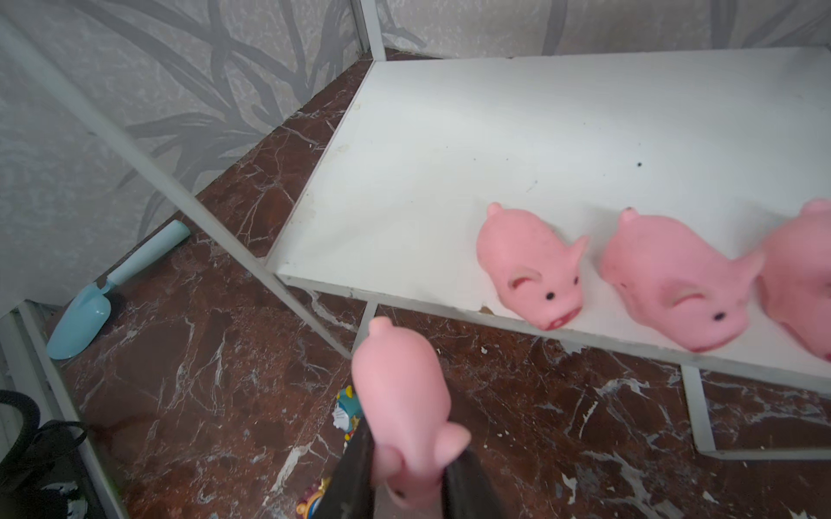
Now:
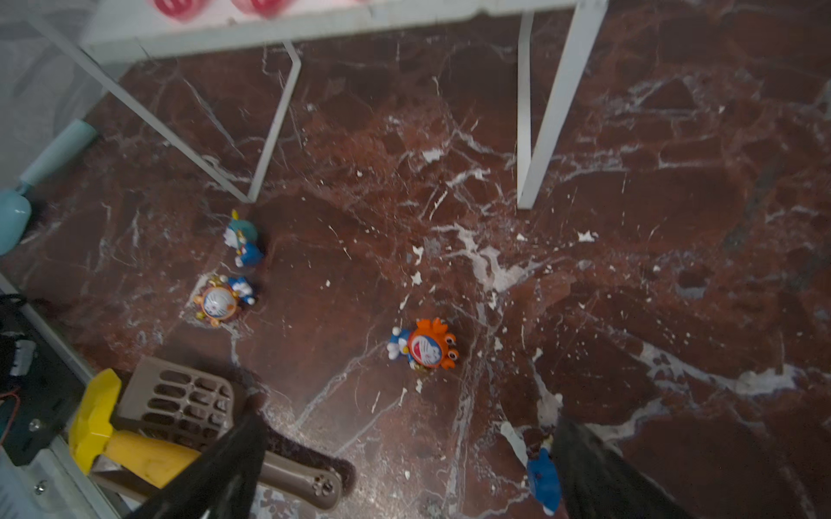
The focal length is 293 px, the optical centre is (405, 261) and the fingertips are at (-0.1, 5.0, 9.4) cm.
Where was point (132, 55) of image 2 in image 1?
[333, 292]
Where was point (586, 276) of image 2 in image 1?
out of view
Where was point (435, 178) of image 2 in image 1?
[579, 378]
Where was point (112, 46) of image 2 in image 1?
[317, 283]
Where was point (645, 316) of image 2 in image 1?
out of view
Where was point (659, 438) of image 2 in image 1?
out of view
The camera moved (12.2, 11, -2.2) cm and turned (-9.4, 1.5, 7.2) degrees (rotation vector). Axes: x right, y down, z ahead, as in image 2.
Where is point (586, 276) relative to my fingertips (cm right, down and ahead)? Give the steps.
Same point in image 1: out of view, so can't triangulate
Estimated depth ≈ 22.9 cm
Right of the camera = (x - centre x) * depth / focal length = (586 - 405) * 22.9 / 293 = 14.1 cm
Down from the camera = (y - centre y) * depth / focal length = (276 - 261) * 22.9 / 293 = 1.2 cm
Offset = (right, down, depth) - fingertips = (14.1, 1.2, 22.9) - (-0.1, 5.0, 9.4) = (14.2, -3.8, 13.5) cm
Between the fingers? no
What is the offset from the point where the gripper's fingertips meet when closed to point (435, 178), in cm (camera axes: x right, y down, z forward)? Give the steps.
Same point in image 1: (579, 378)
Lens distortion: small
Corrected for the turn = (579, 378) rotated by (9.4, -1.5, -7.2) degrees = (571, 304)
Shift in x = 571 - 435 = 136 px
Pixels from centre = 571 - 405 = 166 px
Depth = (focal length * move right - pixels from centre * move ahead) / shift = (293 * 12.2 - 166 * (-2.2)) / 136 = (3574.6 - (-365.2)) / 136 = 3939.8 / 136 = 29.0 cm
Right of the camera ≈ 3.0 cm
Down from the camera ≈ -7.7 cm
Offset = (right, down, depth) - fingertips = (3.0, -7.7, 29.0) - (-0.1, 5.0, 9.4) = (3.1, -12.7, 19.6) cm
Between the fingers? no
